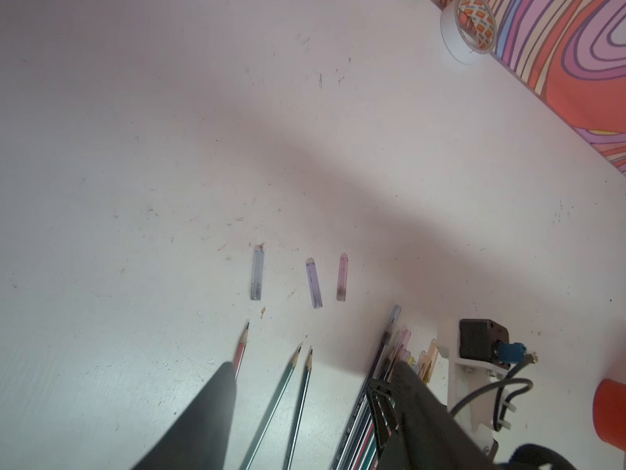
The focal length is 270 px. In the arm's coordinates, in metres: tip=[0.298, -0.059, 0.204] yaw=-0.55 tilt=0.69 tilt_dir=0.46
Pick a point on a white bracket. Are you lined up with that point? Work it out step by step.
White bracket: pixel (450, 344)
Spot straight below the gripper: (237, 299)
Error right in the image: about 0.167 m
Error up in the image: about -0.033 m
Image right, in the arm's axes = (cos(yaw), sin(yaw)) = (cos(-0.55), sin(-0.55)) = (0.853, -0.523)
Image up, in the arm's axes = (-sin(yaw), cos(yaw)) = (0.523, 0.853)
Move = error right * image right + error up * image up = 0.167 * (0.853, -0.523) + (-0.033) * (0.523, 0.853) = (0.125, -0.115) m
Goal = tip + move = (0.298, -0.059) + (0.125, -0.115) = (0.423, -0.174) m
Length of the move = sqrt(0.125^2 + (-0.115)^2) = 0.170 m
Lined up (within 0.02 m)? 0.170 >= 0.02, so no
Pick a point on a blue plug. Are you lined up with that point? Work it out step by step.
Blue plug: pixel (512, 350)
Spot straight below the gripper: (237, 299)
Error right in the image: about 0.189 m
Error up in the image: about -0.029 m
Image right, in the arm's axes = (cos(yaw), sin(yaw)) = (cos(-0.55), sin(-0.55)) = (0.853, -0.523)
Image up, in the arm's axes = (-sin(yaw), cos(yaw)) = (0.523, 0.853)
Move = error right * image right + error up * image up = 0.189 * (0.853, -0.523) + (-0.029) * (0.523, 0.853) = (0.146, -0.124) m
Goal = tip + move = (0.298, -0.059) + (0.146, -0.124) = (0.444, -0.183) m
Length of the move = sqrt(0.146^2 + (-0.124)^2) = 0.192 m
Lined up (within 0.02 m)? 0.192 >= 0.02, so no
